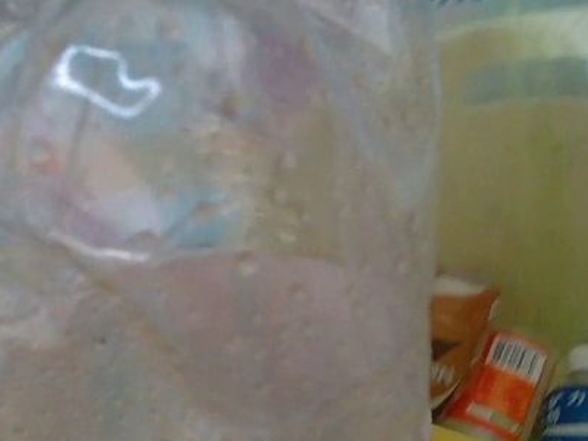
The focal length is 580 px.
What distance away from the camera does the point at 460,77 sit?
0.344m

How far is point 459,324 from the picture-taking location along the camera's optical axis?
1.331 ft

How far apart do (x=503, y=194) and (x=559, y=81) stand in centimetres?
9.1

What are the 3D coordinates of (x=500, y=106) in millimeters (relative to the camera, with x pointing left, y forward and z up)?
(-121, 361, 67)

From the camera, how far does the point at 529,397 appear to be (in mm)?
441

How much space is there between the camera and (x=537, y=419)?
0.444 meters

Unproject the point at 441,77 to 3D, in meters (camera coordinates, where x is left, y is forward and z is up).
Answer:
(-0.083, 0.342, 0.081)

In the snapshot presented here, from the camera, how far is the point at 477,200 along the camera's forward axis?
1.354 feet

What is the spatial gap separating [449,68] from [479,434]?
0.260m

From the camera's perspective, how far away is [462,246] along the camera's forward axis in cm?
43.8

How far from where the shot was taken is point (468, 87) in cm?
34.9

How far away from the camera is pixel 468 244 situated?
1.434ft

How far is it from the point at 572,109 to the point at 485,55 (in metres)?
0.063

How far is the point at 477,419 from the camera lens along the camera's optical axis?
432 mm

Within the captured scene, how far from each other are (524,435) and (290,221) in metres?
0.443

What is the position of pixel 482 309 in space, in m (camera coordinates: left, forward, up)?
(-0.128, 0.411, -0.061)

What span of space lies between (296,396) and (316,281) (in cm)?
1.1

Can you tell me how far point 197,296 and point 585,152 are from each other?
0.369 meters
